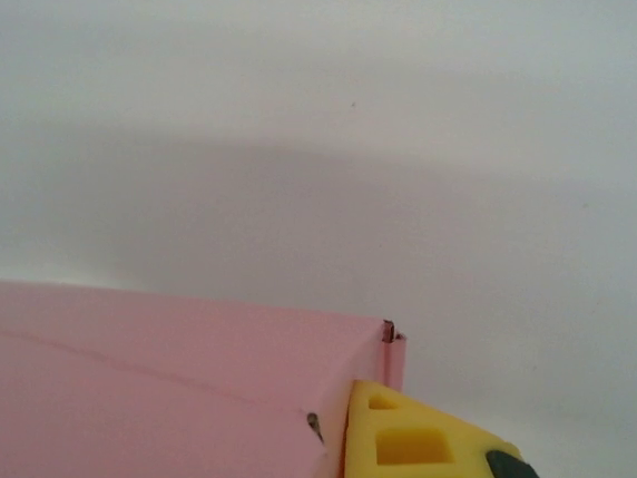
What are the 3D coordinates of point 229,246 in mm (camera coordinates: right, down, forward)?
(-54, 5, 269)

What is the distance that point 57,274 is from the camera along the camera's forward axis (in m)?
0.276

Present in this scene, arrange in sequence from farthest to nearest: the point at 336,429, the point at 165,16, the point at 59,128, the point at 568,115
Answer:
the point at 165,16 > the point at 59,128 > the point at 568,115 > the point at 336,429

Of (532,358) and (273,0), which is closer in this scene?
(532,358)

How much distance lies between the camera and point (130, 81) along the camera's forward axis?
1.149 feet

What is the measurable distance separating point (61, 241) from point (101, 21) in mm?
226

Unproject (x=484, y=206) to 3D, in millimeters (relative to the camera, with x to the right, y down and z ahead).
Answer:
(100, -19, 257)

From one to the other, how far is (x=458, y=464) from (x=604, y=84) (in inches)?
12.49

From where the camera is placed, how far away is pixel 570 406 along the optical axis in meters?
0.203

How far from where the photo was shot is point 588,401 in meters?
0.203

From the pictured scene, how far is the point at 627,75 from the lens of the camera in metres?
0.287

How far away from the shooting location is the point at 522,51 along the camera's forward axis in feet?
1.016

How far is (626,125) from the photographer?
0.270m

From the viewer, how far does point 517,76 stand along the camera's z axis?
300 millimetres

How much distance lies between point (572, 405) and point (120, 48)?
1.358 ft

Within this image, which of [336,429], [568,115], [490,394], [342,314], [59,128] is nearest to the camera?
[336,429]

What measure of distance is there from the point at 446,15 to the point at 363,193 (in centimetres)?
17.8

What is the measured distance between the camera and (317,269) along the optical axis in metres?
0.254

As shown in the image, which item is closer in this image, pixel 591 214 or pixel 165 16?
pixel 591 214

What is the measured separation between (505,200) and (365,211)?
0.275 ft

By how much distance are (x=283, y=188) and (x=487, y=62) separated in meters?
0.176

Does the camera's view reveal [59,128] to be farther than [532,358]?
Yes

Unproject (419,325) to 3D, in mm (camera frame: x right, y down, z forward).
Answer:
(54, 46, 231)
